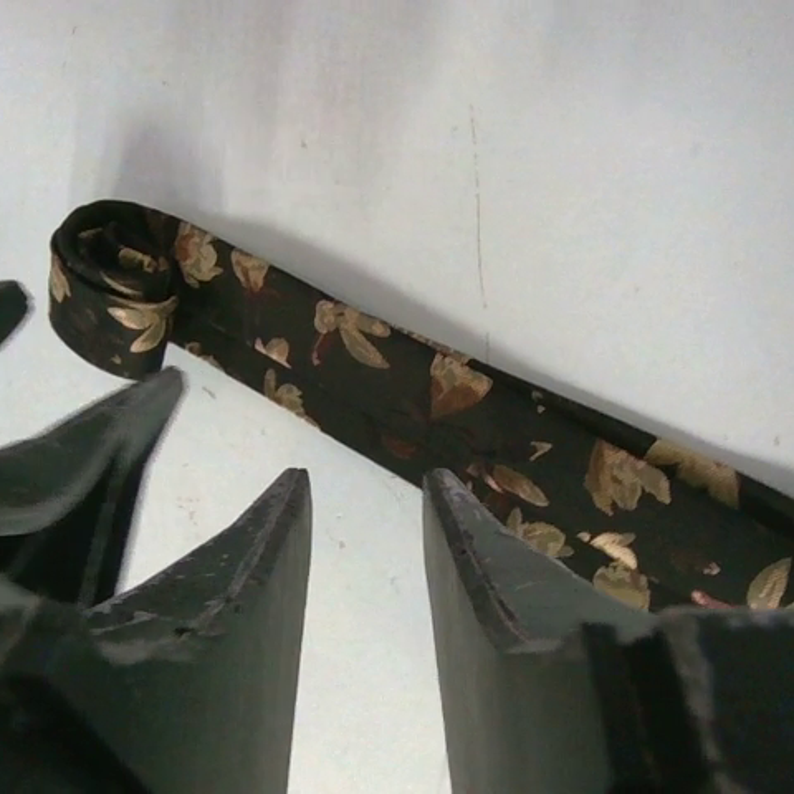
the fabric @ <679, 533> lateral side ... right
